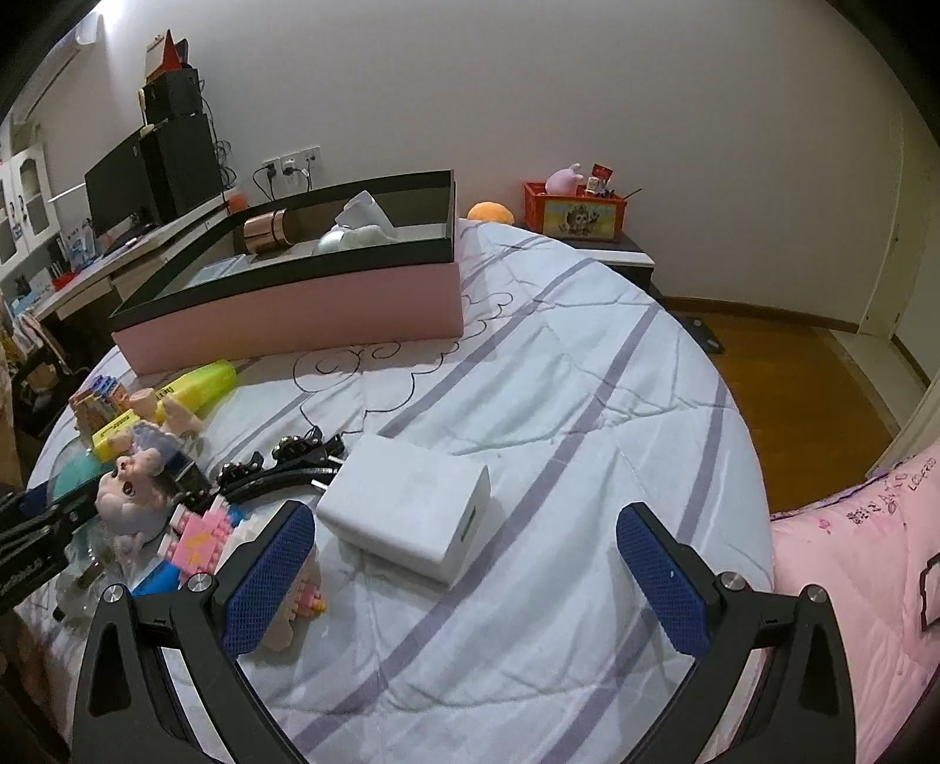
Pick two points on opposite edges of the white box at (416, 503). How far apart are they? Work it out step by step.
Real size ~ 5.7 cm
Edge pixels: (340, 470), (491, 536)
Apparent size = sqrt((491 - 340)**2 + (536 - 470)**2) = 165 px
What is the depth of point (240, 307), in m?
0.18
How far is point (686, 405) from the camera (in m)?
0.15
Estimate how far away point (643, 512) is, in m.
0.10
